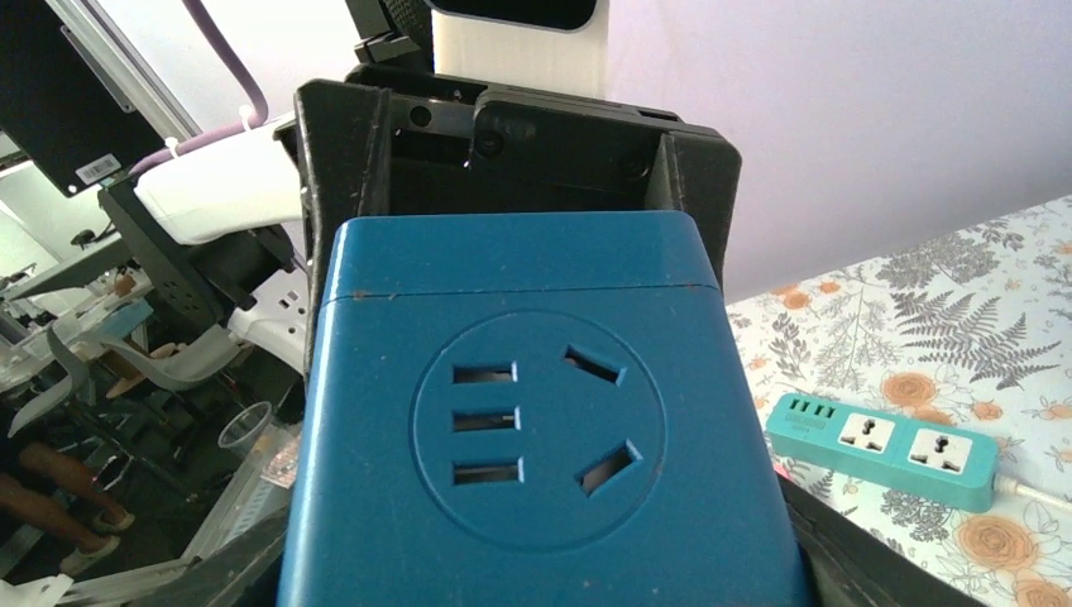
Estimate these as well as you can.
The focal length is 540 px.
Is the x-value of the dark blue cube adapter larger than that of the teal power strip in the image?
No
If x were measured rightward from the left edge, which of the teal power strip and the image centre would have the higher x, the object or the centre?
The object
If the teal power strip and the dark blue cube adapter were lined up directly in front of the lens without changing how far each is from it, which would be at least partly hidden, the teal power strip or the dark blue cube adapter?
The teal power strip
